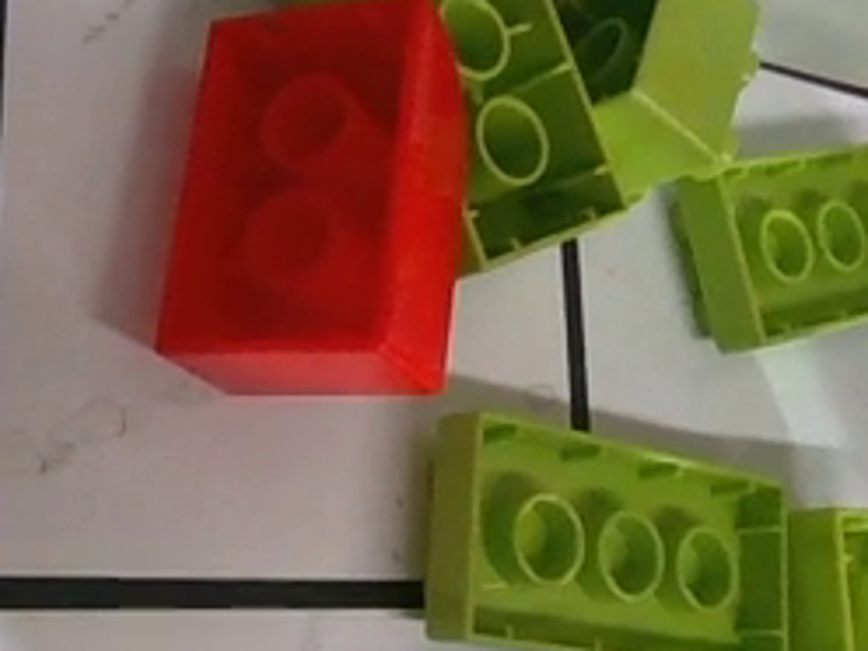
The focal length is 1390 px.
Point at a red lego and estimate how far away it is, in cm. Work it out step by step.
Location: (323, 201)
Endpoints: (301, 392), (333, 5)
Size in pixels = sqrt((333 - 301)^2 + (392 - 5)^2) = 388 px
Physical size ≈ 5.0 cm
Distance = focal length * physical size / size in pixels = 1390 * 5.0 / 388 = 17.9 cm
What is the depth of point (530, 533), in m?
0.198
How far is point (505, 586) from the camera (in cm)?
19.5
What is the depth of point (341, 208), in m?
0.170
